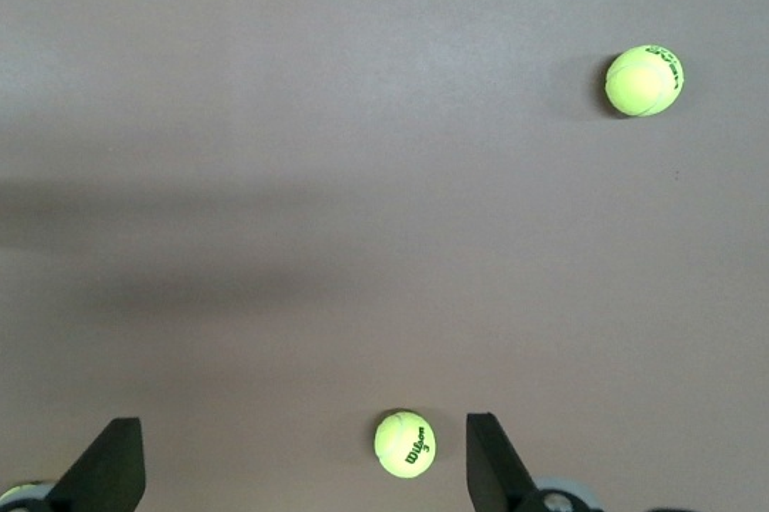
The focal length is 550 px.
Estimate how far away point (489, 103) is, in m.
0.57
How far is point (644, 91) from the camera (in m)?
0.51
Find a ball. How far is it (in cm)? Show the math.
Location: (646, 74)
Opposite edges: (644, 46), (644, 115)
Size in pixels = 115 - 46 = 69 px
True size ≈ 6.5 cm
Distance = focal length * true size / size in pixels = 550 * 6.5 / 69 = 51.8 cm
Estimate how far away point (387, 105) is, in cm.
57.6
